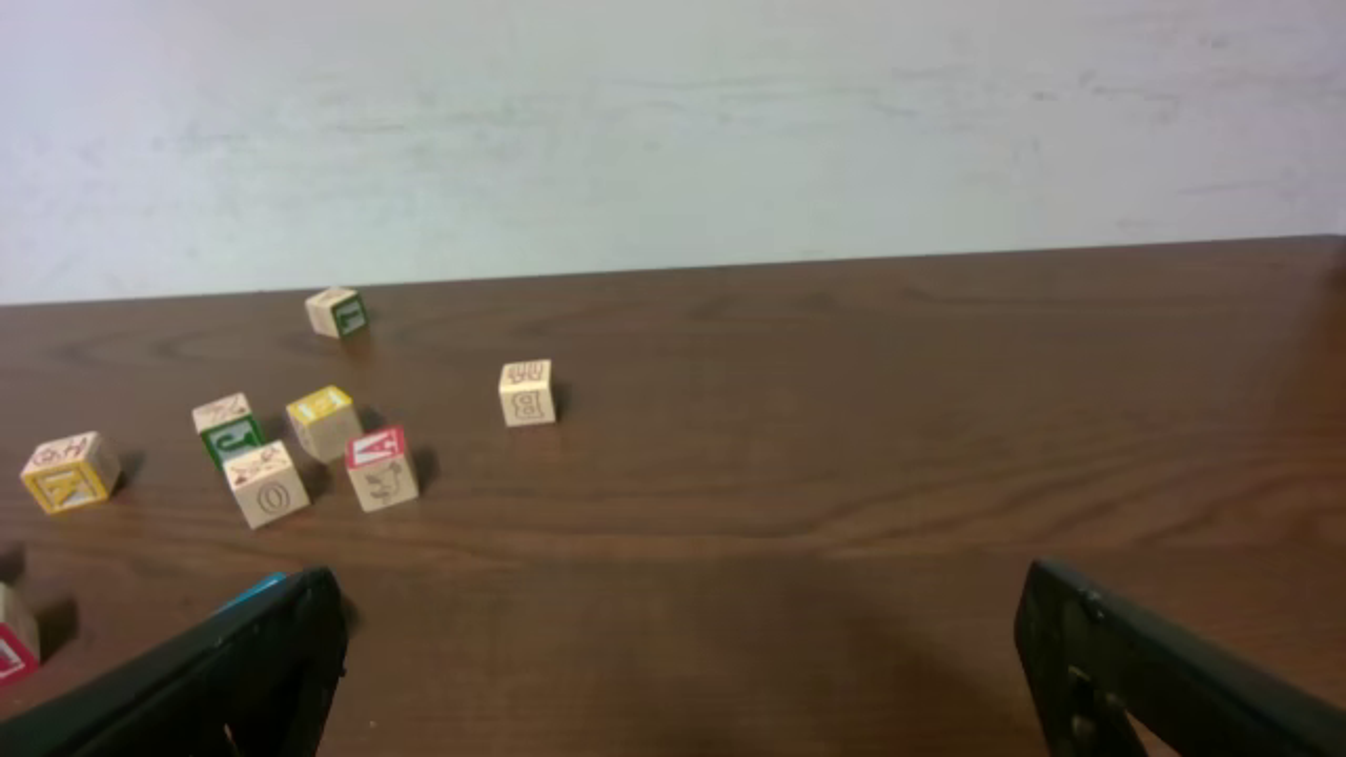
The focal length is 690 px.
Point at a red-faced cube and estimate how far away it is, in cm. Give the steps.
Position in the image: (381, 469)
Edge pixels: (371, 434), (390, 506)
Span in pixels = sqrt((390 - 371)**2 + (506 - 434)**2) = 74 px
Physical span ~ 4.0 cm
Distance = focal length * physical span / span in pixels = 690 * 4.0 / 74 = 37.3 cm
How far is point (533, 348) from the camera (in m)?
0.51
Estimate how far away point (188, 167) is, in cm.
58.1
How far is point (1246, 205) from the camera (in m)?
0.57
